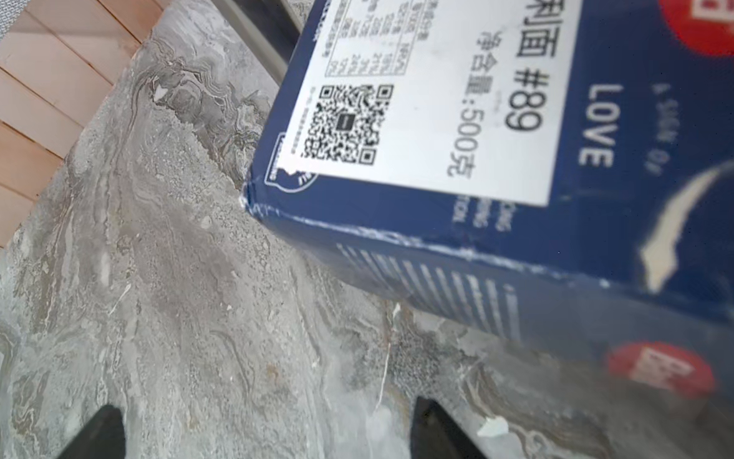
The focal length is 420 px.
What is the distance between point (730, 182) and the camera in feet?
0.279

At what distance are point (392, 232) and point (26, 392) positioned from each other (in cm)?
38.1

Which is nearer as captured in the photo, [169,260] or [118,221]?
[169,260]

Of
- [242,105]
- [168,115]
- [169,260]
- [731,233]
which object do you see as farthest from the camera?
[168,115]

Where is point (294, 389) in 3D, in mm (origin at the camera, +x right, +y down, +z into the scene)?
(-43, 83, 239)

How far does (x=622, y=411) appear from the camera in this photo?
19.7cm

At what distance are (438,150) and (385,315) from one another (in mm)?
147

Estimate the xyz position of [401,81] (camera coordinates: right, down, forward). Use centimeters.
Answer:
(0.8, -3.6, 11.0)

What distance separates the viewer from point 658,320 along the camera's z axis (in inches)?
3.53

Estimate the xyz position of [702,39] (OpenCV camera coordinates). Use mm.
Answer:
(60, -34, 93)

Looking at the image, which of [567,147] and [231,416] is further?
[231,416]

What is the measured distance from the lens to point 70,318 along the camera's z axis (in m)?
0.322

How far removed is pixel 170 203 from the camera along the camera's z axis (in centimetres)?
32.7

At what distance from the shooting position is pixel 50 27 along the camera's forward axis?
411mm

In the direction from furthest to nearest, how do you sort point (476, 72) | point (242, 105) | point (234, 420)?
1. point (242, 105)
2. point (234, 420)
3. point (476, 72)

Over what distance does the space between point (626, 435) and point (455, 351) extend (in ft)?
0.206

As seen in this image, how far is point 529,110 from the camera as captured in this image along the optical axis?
98 mm

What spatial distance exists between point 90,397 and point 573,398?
0.300m

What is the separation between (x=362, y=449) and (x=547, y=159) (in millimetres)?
171

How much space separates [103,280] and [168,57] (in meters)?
0.237

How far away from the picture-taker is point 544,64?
10.0cm

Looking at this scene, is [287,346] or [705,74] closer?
[705,74]

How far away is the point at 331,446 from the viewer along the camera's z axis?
0.222 m
